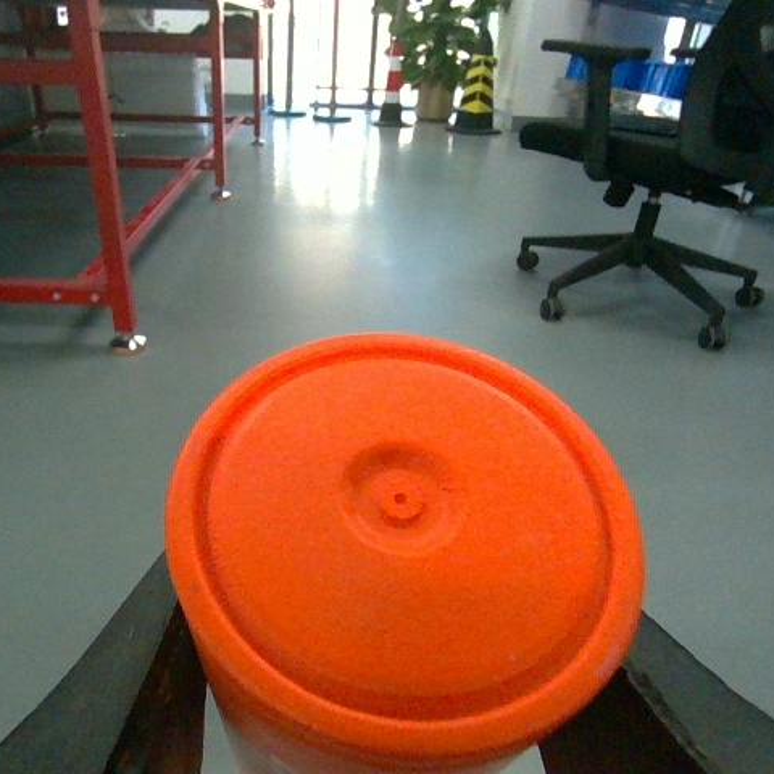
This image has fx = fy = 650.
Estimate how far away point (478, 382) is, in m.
0.070
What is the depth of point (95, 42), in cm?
113.0
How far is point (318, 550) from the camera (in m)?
0.063
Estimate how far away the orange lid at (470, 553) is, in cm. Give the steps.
Actual size ≈ 4.7 cm
Edges: (166, 553), (642, 553)
Size in pixels = 642 − 166 = 476 px
Distance from the camera = focal length × actual size / size in pixels = 650 × 4.7 / 476 = 6.4 cm
